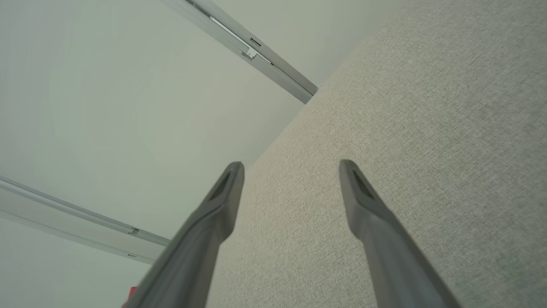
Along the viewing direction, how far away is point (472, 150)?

0.158 m

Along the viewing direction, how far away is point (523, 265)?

0.116 m

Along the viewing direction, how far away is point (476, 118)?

0.165 m

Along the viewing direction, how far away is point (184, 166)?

0.904 m

